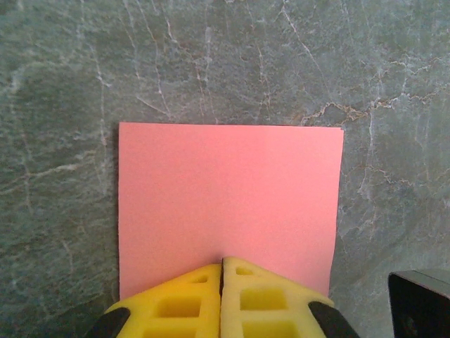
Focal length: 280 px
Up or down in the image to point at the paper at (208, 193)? up
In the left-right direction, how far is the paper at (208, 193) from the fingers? left by 0.2 inches
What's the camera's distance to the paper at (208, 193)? 3.4 inches
